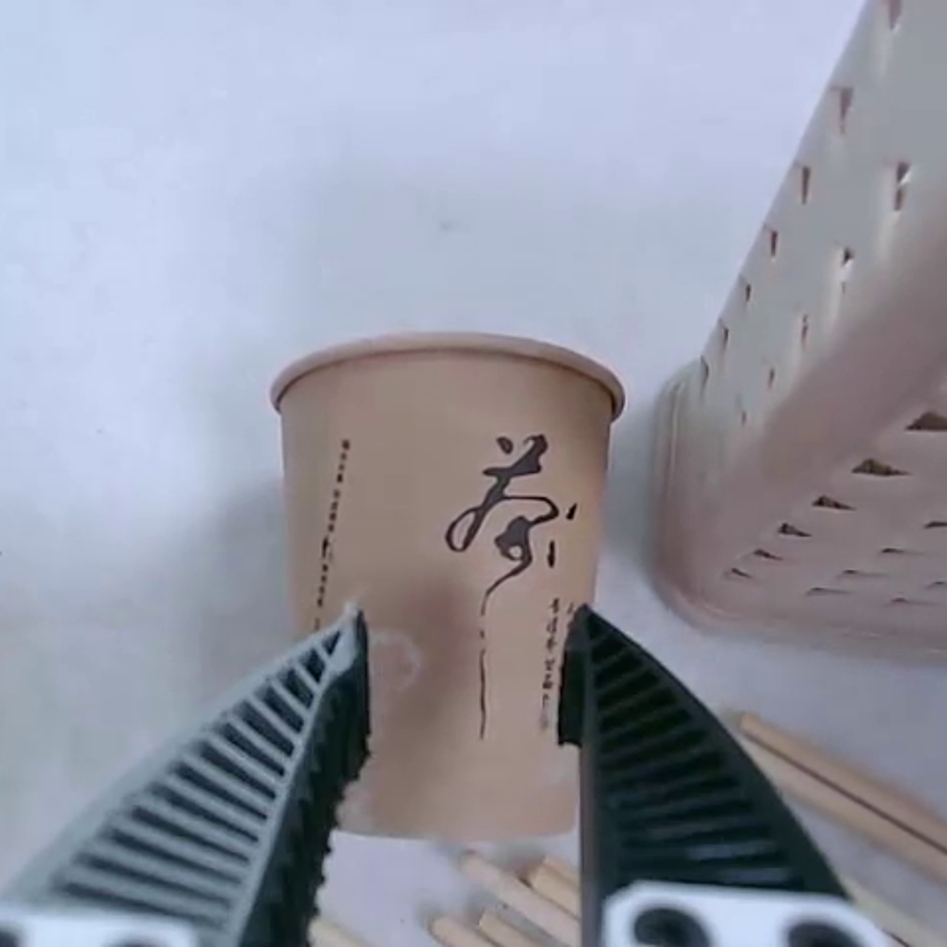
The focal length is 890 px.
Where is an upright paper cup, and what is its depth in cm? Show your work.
Position in the image: (446, 494)
Endpoints: (446, 334), (446, 839)
Apparent size = 839 − 334 = 505 px
Actual size ≈ 7.9 cm
Distance = focal length × actual size ÷ apparent size = 890 × 7.9 ÷ 505 = 13.9 cm
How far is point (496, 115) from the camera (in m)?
0.264
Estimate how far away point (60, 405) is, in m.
0.240
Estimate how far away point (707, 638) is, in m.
0.210
